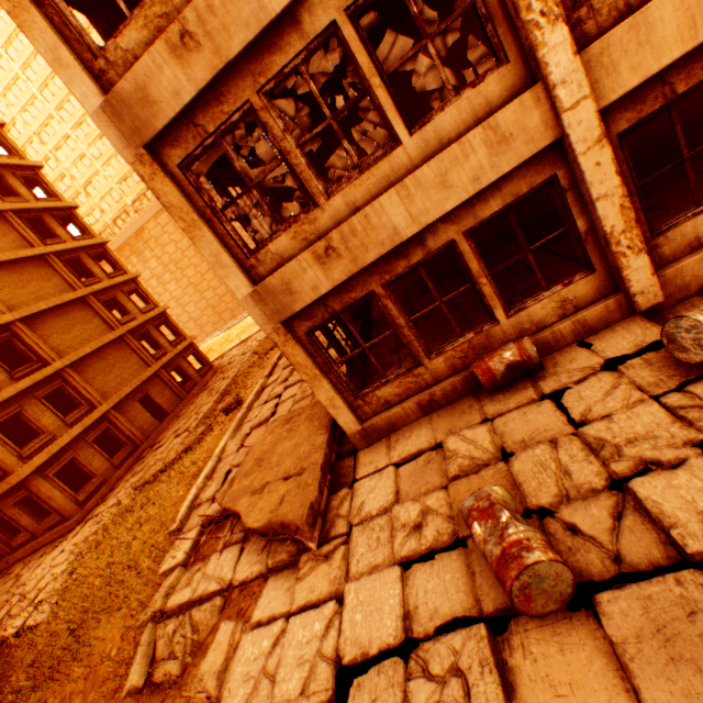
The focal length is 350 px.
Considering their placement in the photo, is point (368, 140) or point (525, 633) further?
point (368, 140)

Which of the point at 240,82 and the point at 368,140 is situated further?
the point at 368,140

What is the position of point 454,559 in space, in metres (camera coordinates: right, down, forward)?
(1.12, 2.26, 3.82)

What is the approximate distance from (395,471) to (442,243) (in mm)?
3536

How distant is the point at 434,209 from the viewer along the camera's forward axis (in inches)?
191

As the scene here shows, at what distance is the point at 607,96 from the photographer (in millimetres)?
4211

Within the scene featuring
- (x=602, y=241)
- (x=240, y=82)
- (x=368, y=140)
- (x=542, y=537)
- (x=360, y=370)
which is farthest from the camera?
(x=368, y=140)

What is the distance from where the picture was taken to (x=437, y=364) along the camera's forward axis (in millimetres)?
5957

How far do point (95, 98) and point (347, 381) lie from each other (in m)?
5.33

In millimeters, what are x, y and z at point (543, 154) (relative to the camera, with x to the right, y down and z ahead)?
(2511, -2583, 4605)

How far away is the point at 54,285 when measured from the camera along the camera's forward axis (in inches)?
826

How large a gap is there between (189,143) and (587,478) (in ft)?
20.9

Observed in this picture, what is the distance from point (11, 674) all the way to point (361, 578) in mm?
11024

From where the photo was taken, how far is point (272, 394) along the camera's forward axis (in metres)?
12.6

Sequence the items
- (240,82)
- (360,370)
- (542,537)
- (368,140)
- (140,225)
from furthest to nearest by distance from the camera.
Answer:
(140,225) → (368,140) → (360,370) → (240,82) → (542,537)

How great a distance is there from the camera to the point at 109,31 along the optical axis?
579cm

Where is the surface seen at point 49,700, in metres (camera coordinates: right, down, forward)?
(-6.20, 7.17, 7.22)

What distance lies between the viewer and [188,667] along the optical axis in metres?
5.34

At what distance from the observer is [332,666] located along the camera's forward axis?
3.65 meters

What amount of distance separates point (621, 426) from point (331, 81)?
8774 millimetres

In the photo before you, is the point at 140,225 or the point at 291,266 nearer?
the point at 291,266

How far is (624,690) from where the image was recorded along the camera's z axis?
2.38 metres

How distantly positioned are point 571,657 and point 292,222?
5.56 meters
